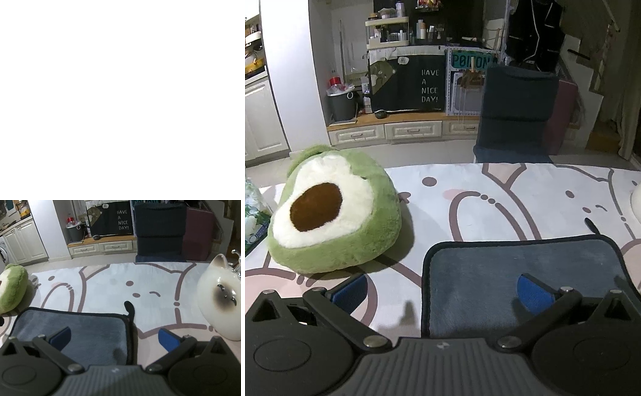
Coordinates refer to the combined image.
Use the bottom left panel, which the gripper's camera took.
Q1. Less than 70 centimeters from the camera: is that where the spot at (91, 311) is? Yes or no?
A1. Yes.

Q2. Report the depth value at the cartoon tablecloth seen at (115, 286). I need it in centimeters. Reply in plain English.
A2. The cartoon tablecloth seen at (115, 286) sits 34.1 centimeters from the camera.

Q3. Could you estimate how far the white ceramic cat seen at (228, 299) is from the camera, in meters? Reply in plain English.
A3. The distance from the camera to the white ceramic cat seen at (228, 299) is 0.179 meters.

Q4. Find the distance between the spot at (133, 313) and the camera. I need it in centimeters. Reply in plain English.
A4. The spot at (133, 313) lies at roughly 27.6 centimeters from the camera.

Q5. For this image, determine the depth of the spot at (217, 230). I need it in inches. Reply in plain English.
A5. The depth of the spot at (217, 230) is 56.0 inches.

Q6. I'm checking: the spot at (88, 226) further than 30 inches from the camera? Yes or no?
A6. Yes.

